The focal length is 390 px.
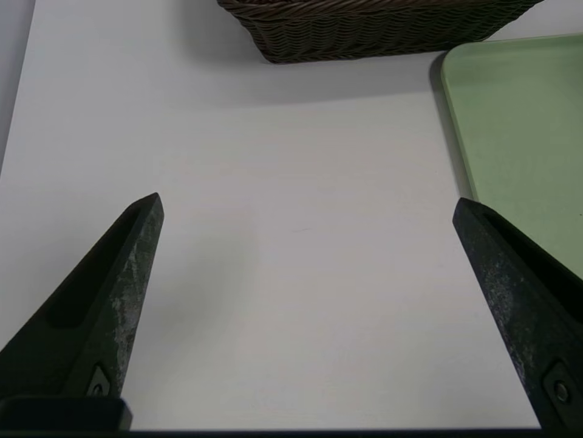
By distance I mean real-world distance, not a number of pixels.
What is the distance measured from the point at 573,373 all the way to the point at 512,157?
1.059 ft

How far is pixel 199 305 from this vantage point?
0.31 m

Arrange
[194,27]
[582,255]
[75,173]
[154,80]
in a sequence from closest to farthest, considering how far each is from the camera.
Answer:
[582,255]
[75,173]
[154,80]
[194,27]

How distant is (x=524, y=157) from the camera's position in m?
0.35

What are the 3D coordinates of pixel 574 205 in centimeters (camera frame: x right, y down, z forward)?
(23.9, -1.1, 33.5)

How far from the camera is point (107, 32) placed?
1.386ft

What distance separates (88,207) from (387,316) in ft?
0.90

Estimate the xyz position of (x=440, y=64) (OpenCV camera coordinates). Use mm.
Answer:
(148, -153, 395)

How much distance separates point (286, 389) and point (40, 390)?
0.820ft

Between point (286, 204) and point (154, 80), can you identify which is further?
point (154, 80)

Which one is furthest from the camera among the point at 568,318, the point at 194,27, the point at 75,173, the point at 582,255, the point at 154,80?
the point at 194,27

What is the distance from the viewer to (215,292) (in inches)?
12.42

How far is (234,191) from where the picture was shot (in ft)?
1.14

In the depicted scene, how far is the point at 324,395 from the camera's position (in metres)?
0.29

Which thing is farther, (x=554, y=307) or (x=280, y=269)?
(x=280, y=269)

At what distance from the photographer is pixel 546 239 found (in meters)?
0.33

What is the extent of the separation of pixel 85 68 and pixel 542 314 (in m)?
0.46

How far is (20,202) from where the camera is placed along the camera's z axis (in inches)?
13.74

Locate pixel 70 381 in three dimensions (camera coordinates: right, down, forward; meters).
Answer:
(-0.037, 0.027, 0.064)

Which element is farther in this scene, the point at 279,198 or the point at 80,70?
the point at 80,70

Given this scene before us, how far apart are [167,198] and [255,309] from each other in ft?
0.42

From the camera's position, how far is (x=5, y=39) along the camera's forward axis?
395 mm

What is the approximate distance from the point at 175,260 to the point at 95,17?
30.9cm
